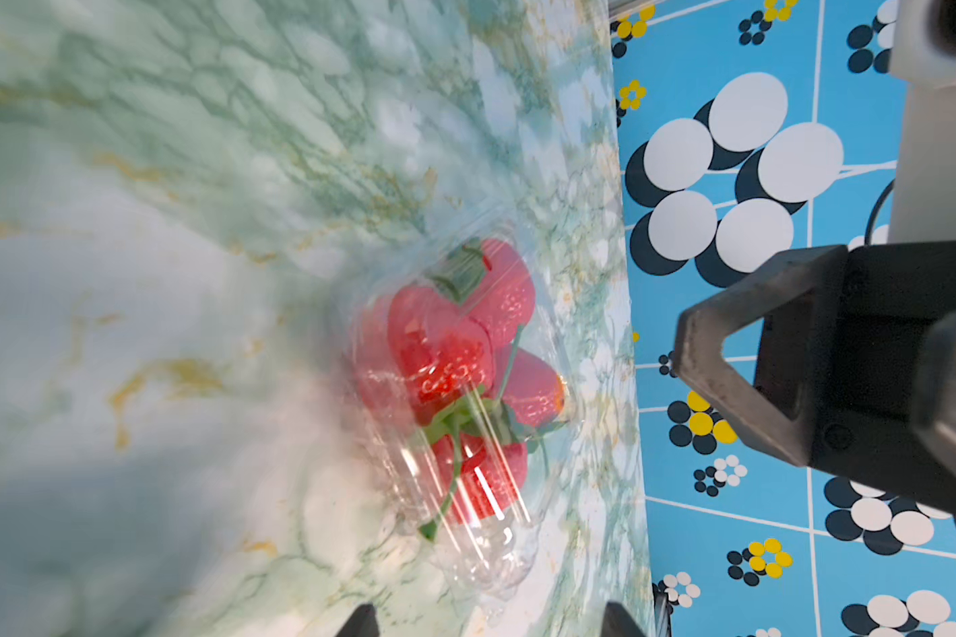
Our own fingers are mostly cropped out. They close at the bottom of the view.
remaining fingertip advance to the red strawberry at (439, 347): 5.6 centimeters
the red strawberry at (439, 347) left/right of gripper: left
